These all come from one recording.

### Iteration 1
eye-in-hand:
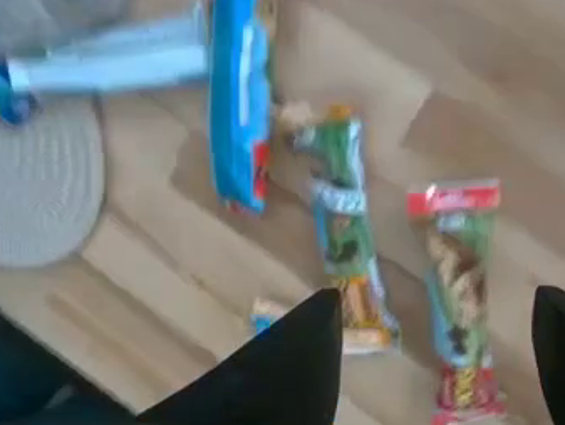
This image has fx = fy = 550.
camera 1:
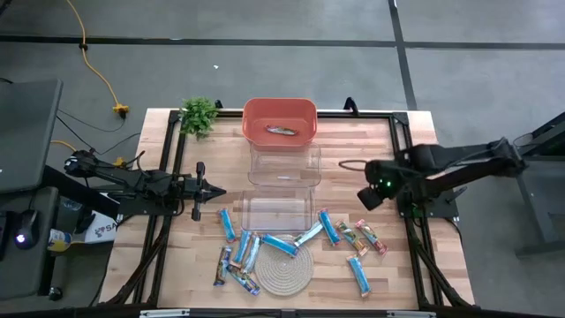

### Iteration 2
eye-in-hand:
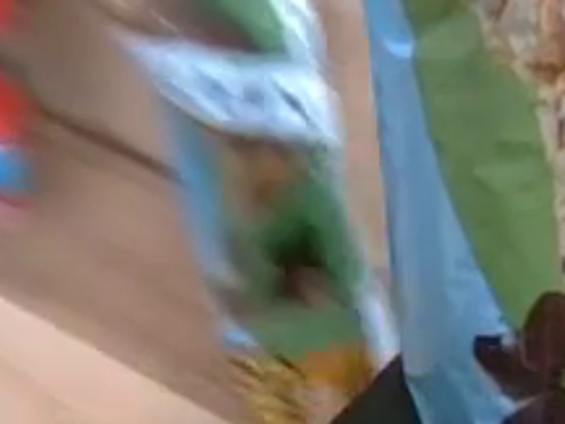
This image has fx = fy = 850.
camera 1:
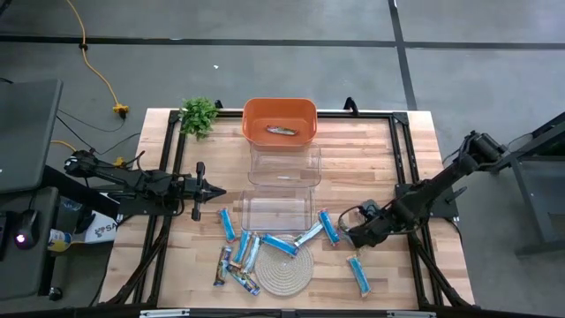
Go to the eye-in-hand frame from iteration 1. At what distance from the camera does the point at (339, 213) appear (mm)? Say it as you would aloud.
two hundred seventy-one millimetres
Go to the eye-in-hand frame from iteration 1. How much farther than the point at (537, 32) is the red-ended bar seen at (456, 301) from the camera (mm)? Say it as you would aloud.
thirty-six millimetres
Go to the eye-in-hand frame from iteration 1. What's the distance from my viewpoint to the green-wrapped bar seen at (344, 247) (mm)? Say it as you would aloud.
two hundred seventy-five millimetres
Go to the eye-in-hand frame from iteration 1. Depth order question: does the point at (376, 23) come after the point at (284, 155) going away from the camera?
no
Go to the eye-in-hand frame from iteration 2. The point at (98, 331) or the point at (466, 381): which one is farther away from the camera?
the point at (98, 331)
